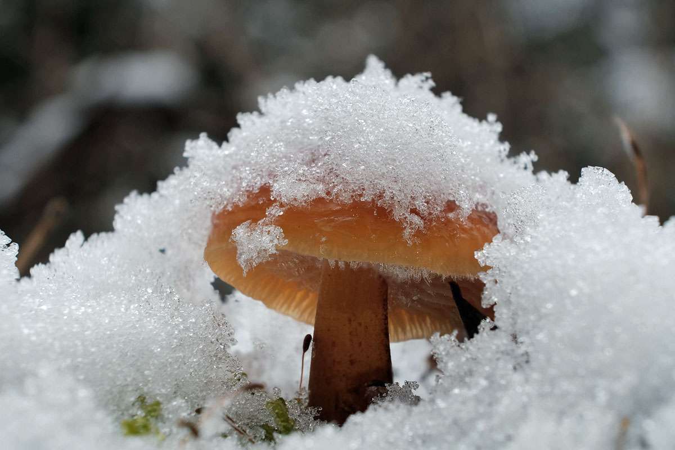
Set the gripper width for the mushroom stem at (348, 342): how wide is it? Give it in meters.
0.012 meters.

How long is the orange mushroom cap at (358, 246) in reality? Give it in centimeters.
3.7 centimeters.

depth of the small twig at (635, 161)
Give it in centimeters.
11.5 centimeters.

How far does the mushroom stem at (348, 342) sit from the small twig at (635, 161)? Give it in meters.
0.053 meters.

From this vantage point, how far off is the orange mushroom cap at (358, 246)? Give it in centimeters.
9.5 centimeters.

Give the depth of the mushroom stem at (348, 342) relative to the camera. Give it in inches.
4.5 inches.

